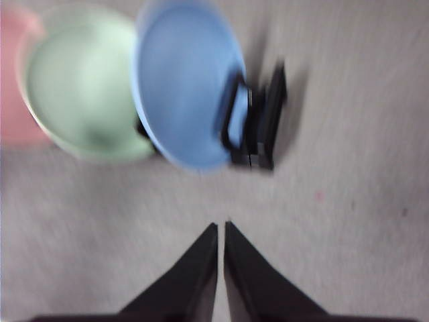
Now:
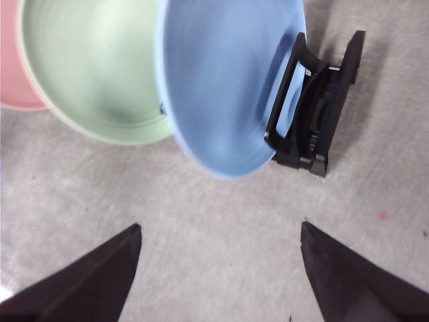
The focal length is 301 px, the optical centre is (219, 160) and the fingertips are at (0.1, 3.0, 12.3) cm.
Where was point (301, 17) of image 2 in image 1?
[239, 57]
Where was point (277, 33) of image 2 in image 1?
[222, 70]
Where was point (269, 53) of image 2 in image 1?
[217, 85]
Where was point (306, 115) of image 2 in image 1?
[252, 124]
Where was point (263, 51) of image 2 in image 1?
[213, 84]
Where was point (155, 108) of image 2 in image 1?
[133, 131]
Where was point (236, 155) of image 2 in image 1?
[198, 153]
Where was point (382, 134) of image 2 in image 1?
[311, 135]
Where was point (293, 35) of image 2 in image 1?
[234, 70]
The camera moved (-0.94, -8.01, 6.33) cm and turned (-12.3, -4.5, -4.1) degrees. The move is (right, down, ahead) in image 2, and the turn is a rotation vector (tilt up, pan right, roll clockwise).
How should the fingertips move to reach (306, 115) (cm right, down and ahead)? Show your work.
Same point in image 1: (252, 124)
Lens distortion: small
Corrected for the turn = (252, 124) rotated by (12.3, 4.5, 4.1) degrees = (284, 58)
Shift in y = 58 − 115 = -57 px
Pixels from centre = 58 − 160 = -102 px
Depth = (focal length × move down − pixels from centre × move ahead) ÷ shift = (301 × (-8.01) − (-102) × 6.33) ÷ (-57) = (-2411.01 − (-645.66)) ÷ (-57) = -1765.35 ÷ (-57) = 31.0 cm
Right of the camera = (x − centre x) × depth ÷ focal length = (306 − 219) × 31.0 ÷ 301 = 9.0 cm
Down from the camera = (y − centre y) × depth ÷ focal length = (115 − 160) × 31.0 ÷ 301 = -4.6 cm
Offset = (right, down, depth) − fingertips = (9.0, -4.6, 31.0) − (0.1, 3.0, 12.3) = (8.9, -7.6, 18.7) cm
Would the fingertips close on that exact spot? no
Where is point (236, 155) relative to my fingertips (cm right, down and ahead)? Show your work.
Same point in image 1: (198, 153)
Lens distortion: small
Corrected for the turn = (198, 153) rotated by (12.3, 4.5, 4.1) degrees = (224, 86)
Shift in y = 86 − 155 = -69 px
Pixels from centre = 86 − 160 = -74 px
Depth = (focal length × move down − pixels from centre × move ahead) ÷ shift = (301 × (-8.01) − (-74) × 6.33) ÷ (-69) = (-2411.01 − (-468.42)) ÷ (-69) = -1942.59 ÷ (-69) = 28.2 cm
Right of the camera = (x − centre x) × depth ÷ focal length = (236 − 219) × 28.2 ÷ 301 = 1.6 cm
Down from the camera = (y − centre y) × depth ÷ focal length = (155 − 160) × 28.2 ÷ 301 = -0.5 cm
Offset = (right, down, depth) − fingertips = (1.6, -0.5, 28.2) − (0.1, 3.0, 12.3) = (1.5, -3.5, 15.9) cm
Would the fingertips close on that exact spot? no
